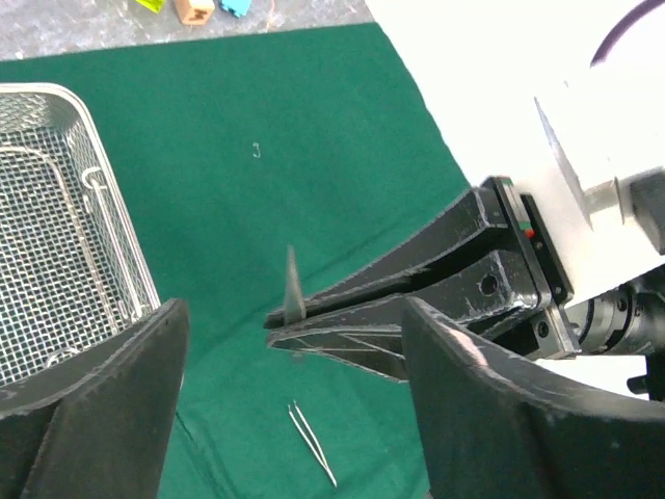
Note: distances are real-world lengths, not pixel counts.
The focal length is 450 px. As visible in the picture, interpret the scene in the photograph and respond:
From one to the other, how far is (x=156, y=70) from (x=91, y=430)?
1.492ft

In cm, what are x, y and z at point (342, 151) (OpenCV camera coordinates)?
(1.2, -13.0, 59.9)

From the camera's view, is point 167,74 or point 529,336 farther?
point 167,74

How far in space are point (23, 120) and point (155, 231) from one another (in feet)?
0.449

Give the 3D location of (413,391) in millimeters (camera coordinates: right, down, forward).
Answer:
(24, 43, 137)

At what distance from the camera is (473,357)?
3.76 inches

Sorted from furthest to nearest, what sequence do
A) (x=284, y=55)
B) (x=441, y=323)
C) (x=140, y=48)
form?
(x=284, y=55) > (x=140, y=48) > (x=441, y=323)

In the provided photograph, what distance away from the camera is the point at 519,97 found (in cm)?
69.7

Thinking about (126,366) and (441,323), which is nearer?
(126,366)

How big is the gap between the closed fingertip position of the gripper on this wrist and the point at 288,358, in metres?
0.332

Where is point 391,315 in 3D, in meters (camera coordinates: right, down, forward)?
(0.025, 0.029, 0.201)

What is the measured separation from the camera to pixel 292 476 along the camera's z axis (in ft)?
1.419

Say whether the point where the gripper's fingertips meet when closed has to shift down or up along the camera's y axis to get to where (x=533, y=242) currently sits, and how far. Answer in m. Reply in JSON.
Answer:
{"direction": "up", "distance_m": 0.022}

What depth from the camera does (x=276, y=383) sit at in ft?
1.472

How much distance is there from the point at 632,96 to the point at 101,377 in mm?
162

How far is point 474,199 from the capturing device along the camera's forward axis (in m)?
0.189

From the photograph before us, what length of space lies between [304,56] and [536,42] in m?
0.330

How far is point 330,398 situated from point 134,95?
373mm

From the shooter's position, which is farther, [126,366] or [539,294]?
[539,294]

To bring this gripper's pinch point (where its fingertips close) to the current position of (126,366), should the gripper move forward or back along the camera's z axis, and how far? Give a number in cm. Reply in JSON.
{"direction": "back", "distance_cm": 5.7}

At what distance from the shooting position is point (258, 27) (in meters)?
0.562

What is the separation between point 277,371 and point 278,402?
0.030 m

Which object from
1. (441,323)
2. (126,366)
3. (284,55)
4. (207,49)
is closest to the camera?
(126,366)

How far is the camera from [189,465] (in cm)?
37.4

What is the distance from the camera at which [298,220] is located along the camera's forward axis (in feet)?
1.707

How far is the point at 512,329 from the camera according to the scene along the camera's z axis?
0.186 m

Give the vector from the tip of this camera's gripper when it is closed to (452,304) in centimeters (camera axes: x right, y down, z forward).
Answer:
(6.1, 0.3, 3.7)
